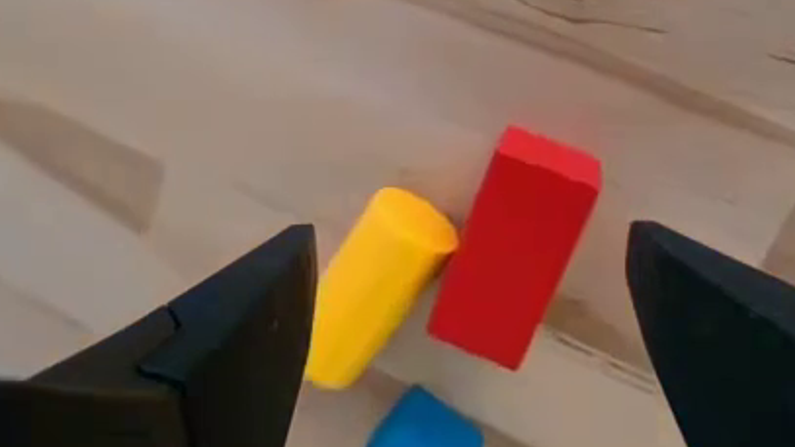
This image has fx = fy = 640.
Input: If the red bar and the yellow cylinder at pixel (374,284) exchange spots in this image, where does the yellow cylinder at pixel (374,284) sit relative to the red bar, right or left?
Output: right
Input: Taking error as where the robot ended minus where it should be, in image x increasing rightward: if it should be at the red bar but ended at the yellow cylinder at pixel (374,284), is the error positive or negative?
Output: negative
